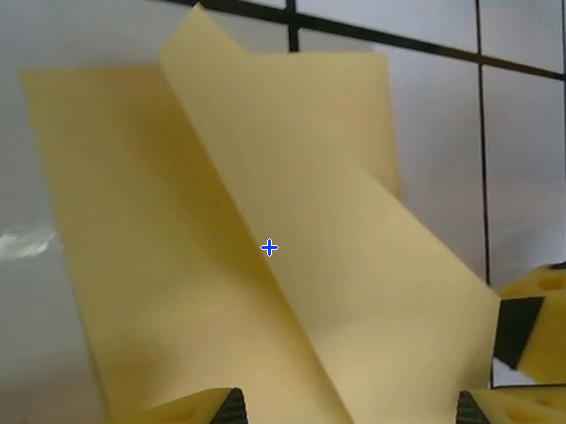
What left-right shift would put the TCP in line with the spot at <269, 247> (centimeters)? 1.7 to the left
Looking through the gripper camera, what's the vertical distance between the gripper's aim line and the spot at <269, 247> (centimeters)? 2.1 up
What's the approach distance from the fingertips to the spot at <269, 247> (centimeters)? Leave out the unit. 2.3
